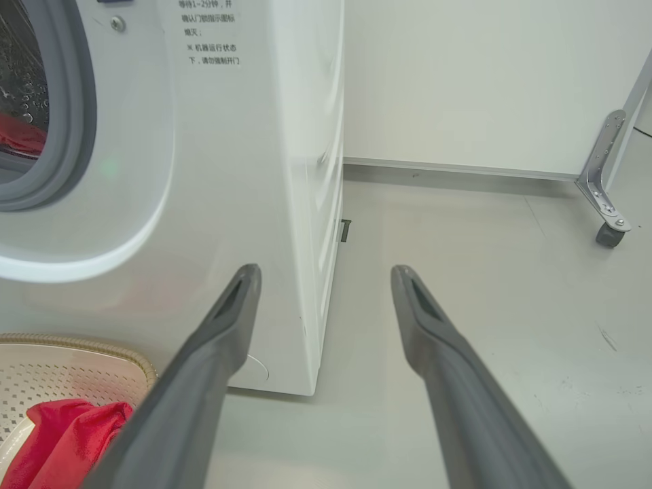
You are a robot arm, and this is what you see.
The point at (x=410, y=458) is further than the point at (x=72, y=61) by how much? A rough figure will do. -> 17 centimeters
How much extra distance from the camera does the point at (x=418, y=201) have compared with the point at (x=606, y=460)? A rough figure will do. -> 45 centimeters
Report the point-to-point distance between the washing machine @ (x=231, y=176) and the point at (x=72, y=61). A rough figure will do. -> 12 centimeters
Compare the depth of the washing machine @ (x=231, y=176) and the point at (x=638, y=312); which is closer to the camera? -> the washing machine @ (x=231, y=176)
